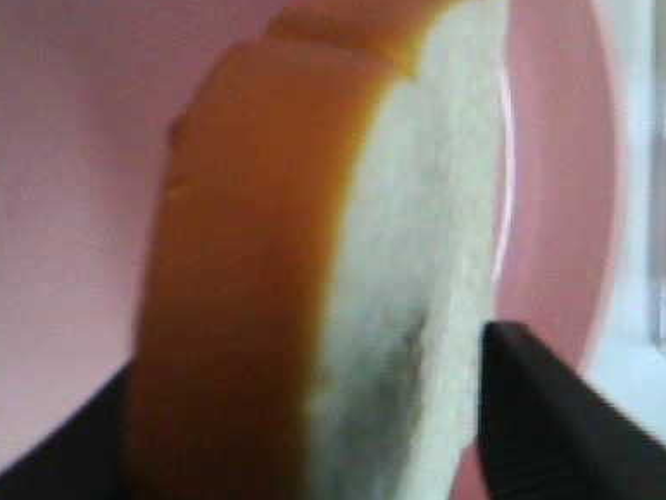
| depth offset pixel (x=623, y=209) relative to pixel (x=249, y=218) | 13.4 centimeters. |
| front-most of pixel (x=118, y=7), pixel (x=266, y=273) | Pixel (x=266, y=273). |
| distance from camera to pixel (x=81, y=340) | 17.4 centimeters. |
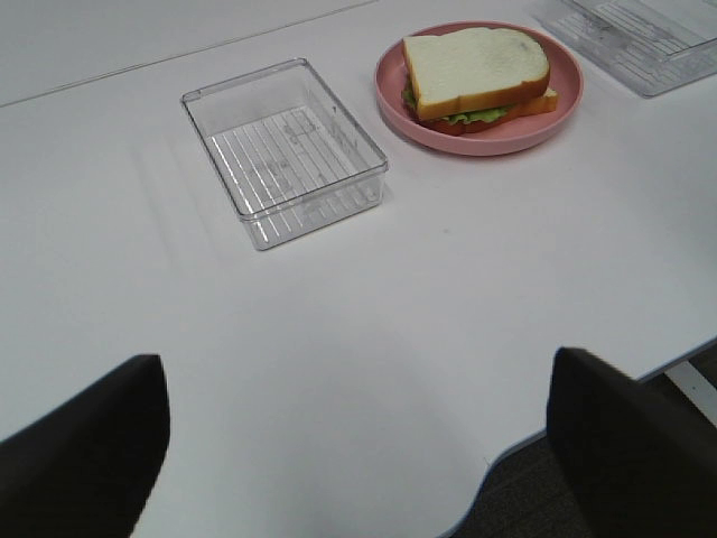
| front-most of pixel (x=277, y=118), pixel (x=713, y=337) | Pixel (x=713, y=337). |
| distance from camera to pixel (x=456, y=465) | 34.6 centimeters. |
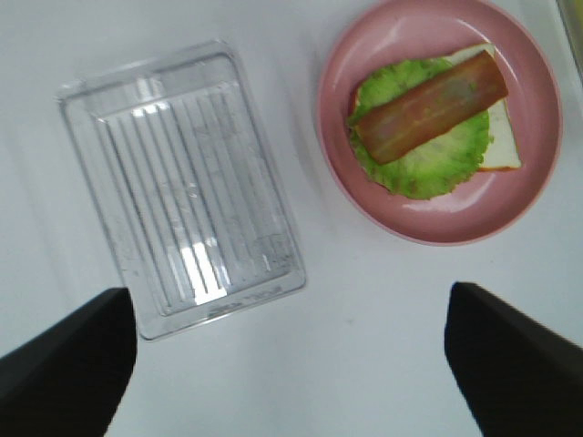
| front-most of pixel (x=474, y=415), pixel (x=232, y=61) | Pixel (x=474, y=415). |
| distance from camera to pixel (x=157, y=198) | 37.8 centimeters. |
